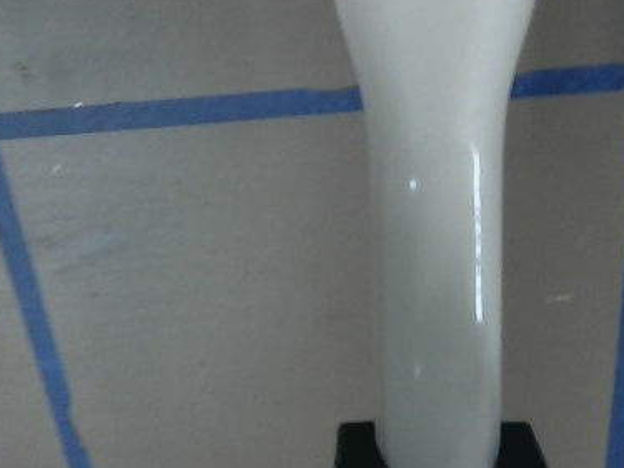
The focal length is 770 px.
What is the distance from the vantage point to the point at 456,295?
12.8 centimetres

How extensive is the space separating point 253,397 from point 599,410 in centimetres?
14.9

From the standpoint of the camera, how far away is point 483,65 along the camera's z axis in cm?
11.9

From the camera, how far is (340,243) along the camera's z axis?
295mm

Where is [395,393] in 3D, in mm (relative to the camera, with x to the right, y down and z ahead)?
(14, 27, 134)

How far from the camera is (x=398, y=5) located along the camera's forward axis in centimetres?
11.6

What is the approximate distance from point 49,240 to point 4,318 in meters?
0.043

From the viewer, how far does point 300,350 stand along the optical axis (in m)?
0.320

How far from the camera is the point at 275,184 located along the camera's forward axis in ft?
0.929

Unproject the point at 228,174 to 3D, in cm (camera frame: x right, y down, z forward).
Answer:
(-3.0, -2.2, 28.2)

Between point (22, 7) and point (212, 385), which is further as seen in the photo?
point (212, 385)

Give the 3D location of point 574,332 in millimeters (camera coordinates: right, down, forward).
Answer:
(107, 40, 310)

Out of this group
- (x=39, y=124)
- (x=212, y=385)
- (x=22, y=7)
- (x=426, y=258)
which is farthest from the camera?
(x=212, y=385)

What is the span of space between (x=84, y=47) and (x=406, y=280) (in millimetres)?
177

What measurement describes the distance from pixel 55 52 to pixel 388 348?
7.19 inches

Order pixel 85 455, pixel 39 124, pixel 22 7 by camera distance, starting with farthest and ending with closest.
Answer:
1. pixel 85 455
2. pixel 39 124
3. pixel 22 7

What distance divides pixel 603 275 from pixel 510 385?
0.209 feet

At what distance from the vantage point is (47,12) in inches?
10.11

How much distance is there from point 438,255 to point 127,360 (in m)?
0.228

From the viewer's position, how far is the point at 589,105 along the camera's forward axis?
261 mm

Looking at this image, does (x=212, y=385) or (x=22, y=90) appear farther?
(x=212, y=385)

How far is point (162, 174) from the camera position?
0.931ft

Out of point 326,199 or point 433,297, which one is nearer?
point 433,297
